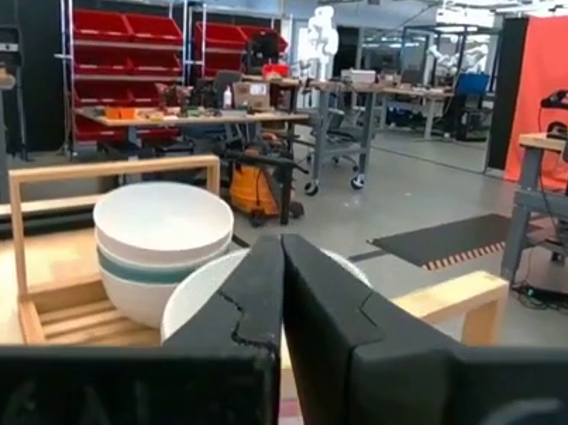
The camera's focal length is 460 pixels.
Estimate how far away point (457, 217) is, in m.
3.238
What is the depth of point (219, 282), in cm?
37.7
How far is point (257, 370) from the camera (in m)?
0.034
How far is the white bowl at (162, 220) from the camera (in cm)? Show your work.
Actual size ≈ 14.6 cm
Edge pixels: (95, 223), (233, 223)
Apparent size = 233 - 95 = 138 px
Distance = focal length * actual size / apparent size = 460 * 14.6 / 138 = 48.7 cm
